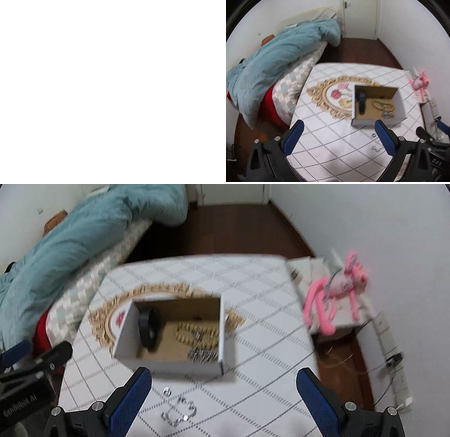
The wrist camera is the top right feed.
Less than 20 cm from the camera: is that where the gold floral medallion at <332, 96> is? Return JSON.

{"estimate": false}

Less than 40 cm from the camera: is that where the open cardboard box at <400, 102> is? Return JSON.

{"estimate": true}

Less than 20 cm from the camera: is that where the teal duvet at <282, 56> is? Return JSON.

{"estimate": false}

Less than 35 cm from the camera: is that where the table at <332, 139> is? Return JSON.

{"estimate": true}

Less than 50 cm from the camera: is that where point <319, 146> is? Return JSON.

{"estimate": true}

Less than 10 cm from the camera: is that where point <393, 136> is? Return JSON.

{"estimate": true}

